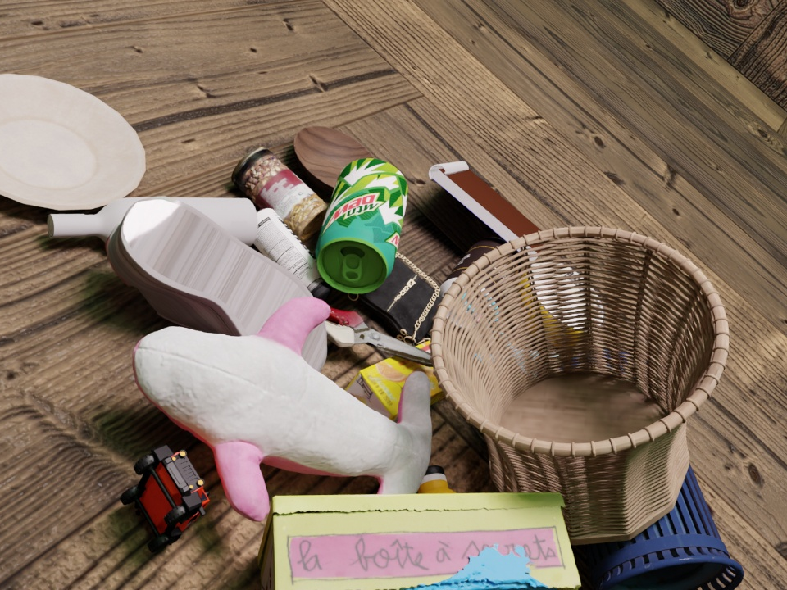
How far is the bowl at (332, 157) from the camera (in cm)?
95.2
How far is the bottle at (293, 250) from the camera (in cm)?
80.4
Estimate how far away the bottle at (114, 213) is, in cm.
73.4
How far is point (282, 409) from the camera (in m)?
0.57
